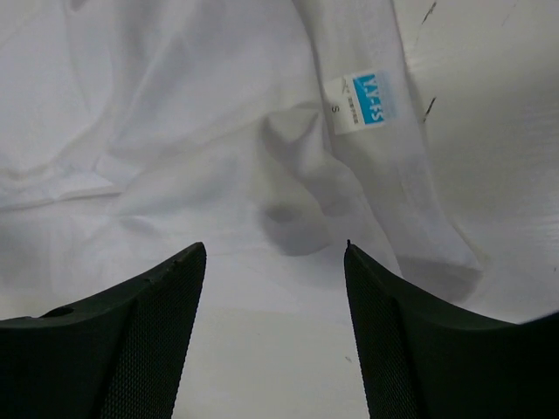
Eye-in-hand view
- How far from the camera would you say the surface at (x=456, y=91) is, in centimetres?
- 13.6 cm.
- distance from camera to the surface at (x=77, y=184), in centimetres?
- 27.6 cm.
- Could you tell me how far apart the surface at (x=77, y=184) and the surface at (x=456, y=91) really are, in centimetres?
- 27.8 cm.
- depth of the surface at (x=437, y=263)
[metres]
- 0.167 m.
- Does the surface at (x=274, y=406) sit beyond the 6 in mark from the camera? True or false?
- True.
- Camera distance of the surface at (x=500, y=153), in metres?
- 0.137 m.
